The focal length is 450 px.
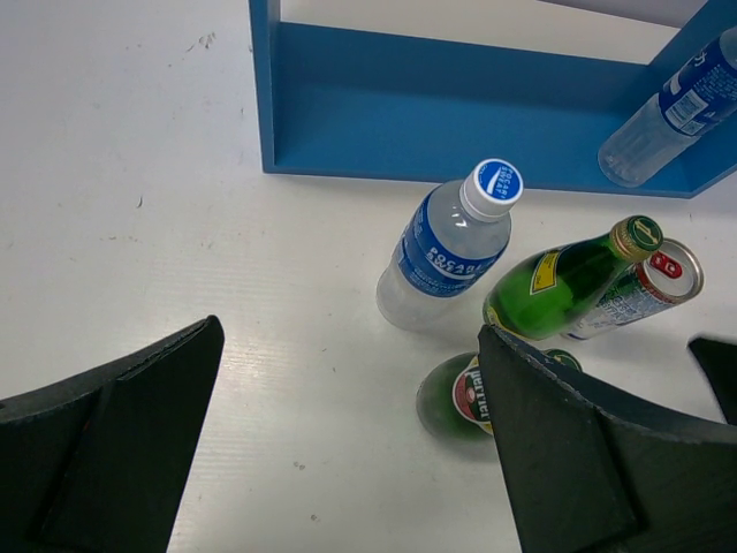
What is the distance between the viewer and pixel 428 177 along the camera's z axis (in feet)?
1.58

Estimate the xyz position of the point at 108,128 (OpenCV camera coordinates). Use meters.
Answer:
(-0.257, -0.150, 0.444)

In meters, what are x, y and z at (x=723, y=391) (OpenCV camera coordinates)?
(0.218, 0.068, 0.272)

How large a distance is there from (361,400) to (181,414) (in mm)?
286

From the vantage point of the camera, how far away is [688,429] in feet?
0.21

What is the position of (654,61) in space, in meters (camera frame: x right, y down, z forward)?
(0.379, -0.287, 0.586)

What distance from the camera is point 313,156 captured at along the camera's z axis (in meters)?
0.46

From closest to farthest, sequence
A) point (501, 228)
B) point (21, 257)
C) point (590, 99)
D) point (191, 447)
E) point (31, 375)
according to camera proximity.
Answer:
point (191, 447)
point (501, 228)
point (31, 375)
point (21, 257)
point (590, 99)

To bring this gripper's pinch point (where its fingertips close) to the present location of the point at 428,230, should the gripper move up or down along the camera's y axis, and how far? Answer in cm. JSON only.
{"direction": "up", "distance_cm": 4.8}

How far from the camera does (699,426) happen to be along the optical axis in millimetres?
68

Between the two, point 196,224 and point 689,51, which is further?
point 689,51

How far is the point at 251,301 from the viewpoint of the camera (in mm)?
408

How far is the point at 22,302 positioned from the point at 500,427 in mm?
412

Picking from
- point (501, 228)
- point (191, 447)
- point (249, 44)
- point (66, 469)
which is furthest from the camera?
point (249, 44)

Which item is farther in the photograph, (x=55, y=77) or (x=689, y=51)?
(x=689, y=51)

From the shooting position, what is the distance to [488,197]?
242mm

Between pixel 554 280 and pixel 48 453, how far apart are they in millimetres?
324

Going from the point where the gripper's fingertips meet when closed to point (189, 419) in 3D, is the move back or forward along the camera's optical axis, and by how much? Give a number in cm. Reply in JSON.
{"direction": "back", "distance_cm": 2.4}

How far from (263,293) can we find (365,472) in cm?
18.0

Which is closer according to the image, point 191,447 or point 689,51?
point 191,447

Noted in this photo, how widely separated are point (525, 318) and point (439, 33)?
1.292ft

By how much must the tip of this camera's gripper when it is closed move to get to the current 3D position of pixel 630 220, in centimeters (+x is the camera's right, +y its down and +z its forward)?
(17.0, -5.4, 12.9)

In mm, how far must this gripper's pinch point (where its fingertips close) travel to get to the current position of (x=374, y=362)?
265

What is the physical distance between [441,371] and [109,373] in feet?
0.91

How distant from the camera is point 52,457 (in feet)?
0.24

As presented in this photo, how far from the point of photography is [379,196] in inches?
18.46

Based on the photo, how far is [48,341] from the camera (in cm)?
36.8
